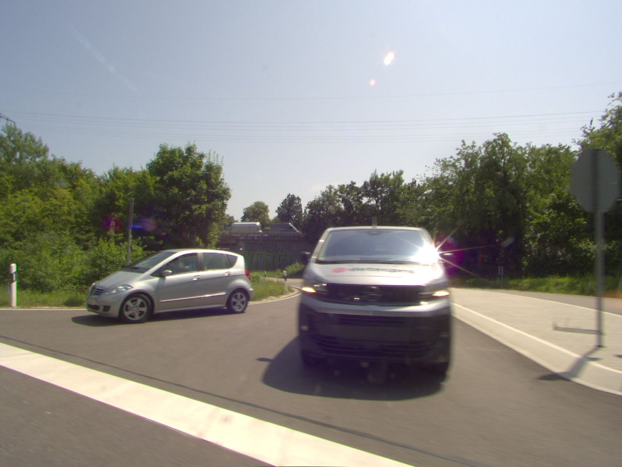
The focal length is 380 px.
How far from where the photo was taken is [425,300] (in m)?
4.27

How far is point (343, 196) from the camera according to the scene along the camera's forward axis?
58.8 m

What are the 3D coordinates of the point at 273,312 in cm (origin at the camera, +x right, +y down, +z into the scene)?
(-102, 202, 1010)

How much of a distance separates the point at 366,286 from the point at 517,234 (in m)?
30.4

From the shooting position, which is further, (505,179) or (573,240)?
(505,179)

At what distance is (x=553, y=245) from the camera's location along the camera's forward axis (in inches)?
1197

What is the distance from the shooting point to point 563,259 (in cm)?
2726

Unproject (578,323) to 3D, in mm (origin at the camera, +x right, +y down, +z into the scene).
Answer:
(5506, 1785, 8027)

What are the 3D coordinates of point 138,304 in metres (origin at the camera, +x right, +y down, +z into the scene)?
(-3.58, 1.43, 7.77)

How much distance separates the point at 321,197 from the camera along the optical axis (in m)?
55.0

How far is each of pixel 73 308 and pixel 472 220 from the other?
91.3ft

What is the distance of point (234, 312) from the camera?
952cm

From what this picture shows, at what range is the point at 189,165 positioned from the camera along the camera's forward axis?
22.7 meters

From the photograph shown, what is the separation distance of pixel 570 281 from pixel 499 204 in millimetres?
7392

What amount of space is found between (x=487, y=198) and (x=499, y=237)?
135 inches

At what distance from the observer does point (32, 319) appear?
26.0ft

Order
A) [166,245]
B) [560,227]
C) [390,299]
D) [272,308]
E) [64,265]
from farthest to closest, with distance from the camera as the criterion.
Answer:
[560,227], [166,245], [64,265], [272,308], [390,299]

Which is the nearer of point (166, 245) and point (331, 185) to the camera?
point (166, 245)

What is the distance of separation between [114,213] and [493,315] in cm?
2238

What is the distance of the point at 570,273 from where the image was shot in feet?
88.7

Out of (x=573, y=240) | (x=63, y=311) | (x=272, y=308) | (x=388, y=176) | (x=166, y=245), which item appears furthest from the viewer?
(x=388, y=176)

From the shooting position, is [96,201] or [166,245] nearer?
[166,245]

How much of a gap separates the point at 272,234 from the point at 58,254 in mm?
46942
